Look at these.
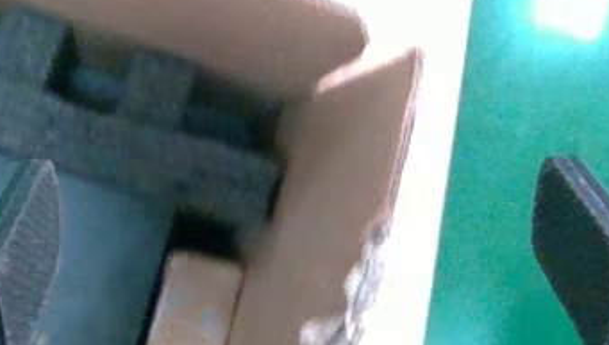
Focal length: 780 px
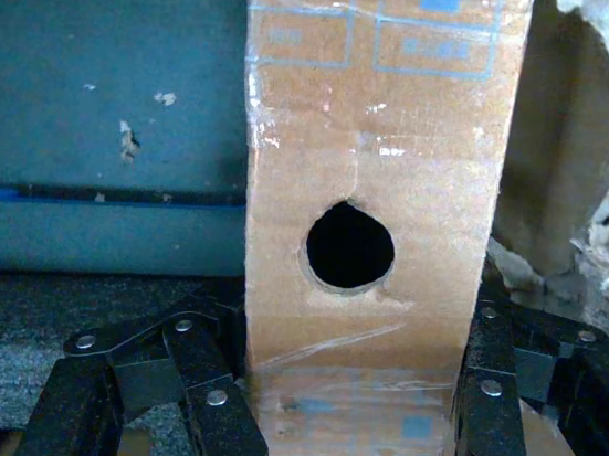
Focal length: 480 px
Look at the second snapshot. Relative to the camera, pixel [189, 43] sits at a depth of 25.3 centimetres.
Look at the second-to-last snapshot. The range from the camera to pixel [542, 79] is 59.3 centimetres.
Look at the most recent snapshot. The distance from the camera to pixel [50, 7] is 24.8 centimetres.
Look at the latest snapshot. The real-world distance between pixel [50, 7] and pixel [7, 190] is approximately 9.9 centimetres.
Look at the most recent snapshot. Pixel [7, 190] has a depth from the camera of 26.8 centimetres.
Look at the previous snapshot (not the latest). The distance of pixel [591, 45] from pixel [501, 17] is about 7.7 centimetres.
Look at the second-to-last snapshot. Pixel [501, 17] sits 58.6 centimetres from the camera.
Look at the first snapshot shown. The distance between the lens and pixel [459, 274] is 57.4 centimetres.
